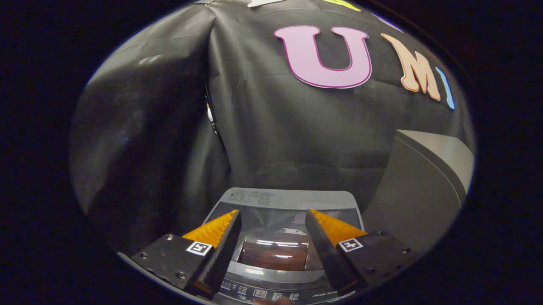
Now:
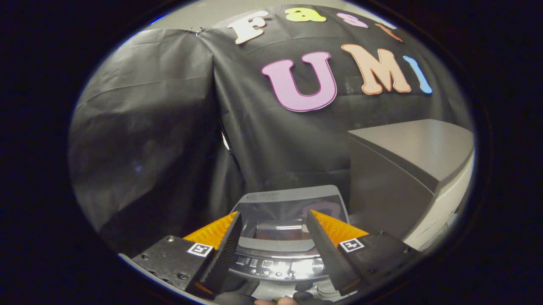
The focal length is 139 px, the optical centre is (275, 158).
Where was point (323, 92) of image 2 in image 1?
[354, 69]
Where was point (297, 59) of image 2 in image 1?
[326, 28]
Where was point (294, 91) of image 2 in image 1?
[315, 61]
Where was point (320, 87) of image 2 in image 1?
[351, 63]
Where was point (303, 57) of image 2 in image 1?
[334, 29]
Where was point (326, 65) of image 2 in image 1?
[362, 42]
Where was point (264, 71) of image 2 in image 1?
[277, 33]
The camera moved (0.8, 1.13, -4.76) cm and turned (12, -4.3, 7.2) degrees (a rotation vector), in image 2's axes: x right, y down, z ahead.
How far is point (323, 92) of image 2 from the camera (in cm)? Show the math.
Match in image 1: (354, 69)
Lens distortion: too large to triangulate
Depth by eye ≈ 14.6 cm
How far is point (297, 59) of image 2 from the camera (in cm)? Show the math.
Match in image 1: (326, 28)
Lens distortion: too large to triangulate
Depth by eye ≈ 13.7 cm
